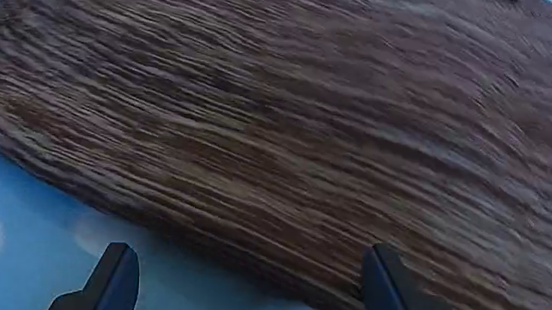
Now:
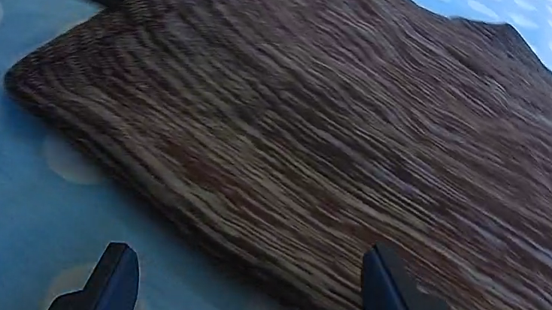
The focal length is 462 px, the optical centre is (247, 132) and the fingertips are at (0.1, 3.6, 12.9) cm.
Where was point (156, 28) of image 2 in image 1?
[14, 24]
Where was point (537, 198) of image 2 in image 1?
[380, 79]
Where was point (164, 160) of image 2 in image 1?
[9, 118]
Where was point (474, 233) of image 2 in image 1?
[296, 122]
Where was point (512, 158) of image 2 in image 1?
[356, 48]
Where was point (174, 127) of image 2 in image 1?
[23, 93]
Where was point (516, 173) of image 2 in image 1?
[358, 60]
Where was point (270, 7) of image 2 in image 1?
out of view
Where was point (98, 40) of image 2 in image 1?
out of view
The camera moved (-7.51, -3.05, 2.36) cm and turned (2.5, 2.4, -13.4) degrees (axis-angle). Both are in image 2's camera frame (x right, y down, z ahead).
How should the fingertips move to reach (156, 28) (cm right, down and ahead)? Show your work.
Same point in image 1: (14, 24)
Lens distortion: too large to triangulate
Depth ~ 18.3 cm
Right of the camera = (x - centre x) * depth / focal length = (156 - 247) * 18.3 / 462 = -3.6 cm
Down from the camera = (y - centre y) * depth / focal length = (28 - 132) * 18.3 / 462 = -4.1 cm
Offset = (right, down, depth) - fingertips = (-3.6, -4.1, 18.3) - (0.1, 3.6, 12.9) = (-3.7, -7.7, 5.4) cm
If I closed now, would that point be between the fingertips? no
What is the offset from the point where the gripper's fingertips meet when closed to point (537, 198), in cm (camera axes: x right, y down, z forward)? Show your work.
Same point in image 1: (380, 79)
Lens distortion: too large to triangulate
Depth ~ 17.3 cm
Right of the camera ~ 12.8 cm
Down from the camera ~ 2.9 cm
Offset = (right, down, depth) - fingertips = (12.8, 2.9, 17.3) - (0.1, 3.6, 12.9) = (12.7, -0.7, 4.4) cm
If I closed now, would that point be between the fingertips? no
